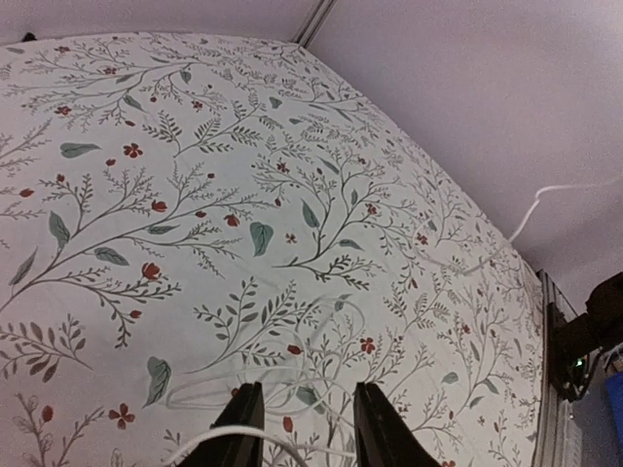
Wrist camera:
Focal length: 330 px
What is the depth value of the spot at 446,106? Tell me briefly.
Roughly 577 millimeters.
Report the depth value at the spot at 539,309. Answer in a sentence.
It's about 447 millimeters away.
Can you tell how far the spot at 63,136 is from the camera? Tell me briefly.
Close to 204 millimeters.
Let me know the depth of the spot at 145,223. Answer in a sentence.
That's 203 millimeters.
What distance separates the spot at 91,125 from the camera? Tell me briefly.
Estimated at 227 millimeters.
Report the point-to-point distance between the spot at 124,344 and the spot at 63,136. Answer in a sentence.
It comes to 172 millimeters.
